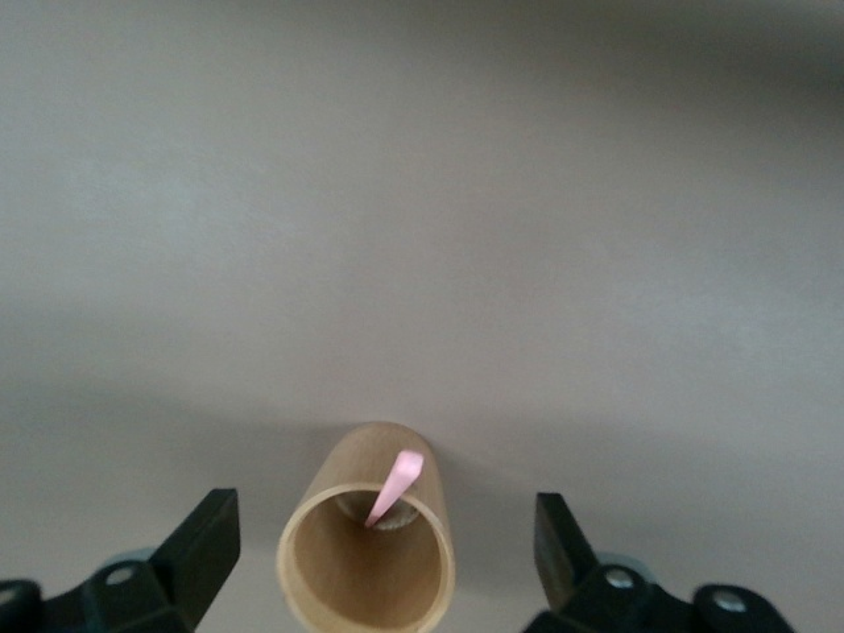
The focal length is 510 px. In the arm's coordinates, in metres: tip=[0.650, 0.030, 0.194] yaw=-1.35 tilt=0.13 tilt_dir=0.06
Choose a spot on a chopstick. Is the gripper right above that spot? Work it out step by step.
Chopstick: at (396, 485)
Spot straight below the gripper: (396, 458)
Gap right in the image: about 0.000 m
Gap up in the image: about -0.014 m
Image right, in the arm's axes = (cos(yaw), sin(yaw)) = (cos(-1.35), sin(-1.35)) = (0.219, -0.976)
Image up, in the arm's axes = (-sin(yaw), cos(yaw)) = (0.976, 0.219)
Move = gap right * image right + gap up * image up = 0.000 * (0.219, -0.976) + (-0.014) * (0.976, 0.219) = (-0.014, -0.003) m
New position = tip + move = (0.650, 0.030) + (-0.014, -0.003) = (0.636, 0.027) m
Distance to move = sqrt((-0.014)^2 + (-0.003)^2) = 0.014 m
Lined up (within 0.02 m)? 0.014 < 0.02, so yes
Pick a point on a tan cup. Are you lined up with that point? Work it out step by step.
Tan cup: at (346, 569)
Spot straight below the gripper: (396, 458)
Gap right in the image: about -0.031 m
Gap up in the image: about -0.080 m
Image right, in the arm's axes = (cos(yaw), sin(yaw)) = (cos(-1.35), sin(-1.35)) = (0.219, -0.976)
Image up, in the arm's axes = (-sin(yaw), cos(yaw)) = (0.976, 0.219)
Move = gap right * image right + gap up * image up = -0.031 * (0.219, -0.976) + (-0.080) * (0.976, 0.219) = (-0.085, 0.013) m
New position = tip + move = (0.650, 0.030) + (-0.085, 0.013) = (0.565, 0.043) m
Distance to move = sqrt((-0.085)^2 + 0.013^2) = 0.086 m
Lined up (within 0.02 m)? 0.086 >= 0.02, so no
